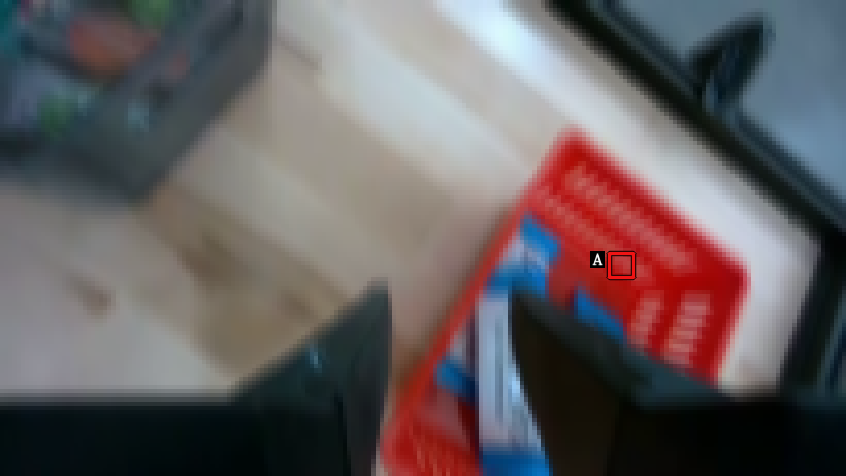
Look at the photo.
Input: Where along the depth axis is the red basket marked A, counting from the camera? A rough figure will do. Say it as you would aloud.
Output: twenty-three centimetres
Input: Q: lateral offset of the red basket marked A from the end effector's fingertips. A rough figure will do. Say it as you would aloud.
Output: right: ten centimetres
